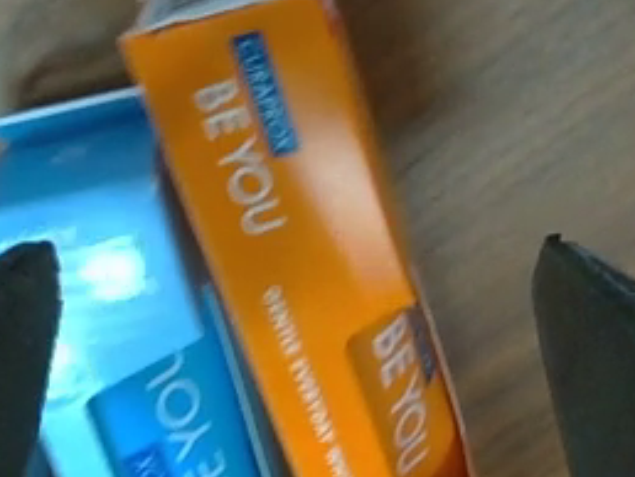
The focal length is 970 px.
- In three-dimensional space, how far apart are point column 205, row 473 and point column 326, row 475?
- 2.7 cm
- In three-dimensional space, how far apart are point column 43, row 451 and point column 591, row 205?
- 13.3 cm
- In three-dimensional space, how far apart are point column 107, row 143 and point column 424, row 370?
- 7.6 cm
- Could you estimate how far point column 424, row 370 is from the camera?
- 19.6 cm
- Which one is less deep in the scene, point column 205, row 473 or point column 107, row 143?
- point column 107, row 143
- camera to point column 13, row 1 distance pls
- 18.2 cm
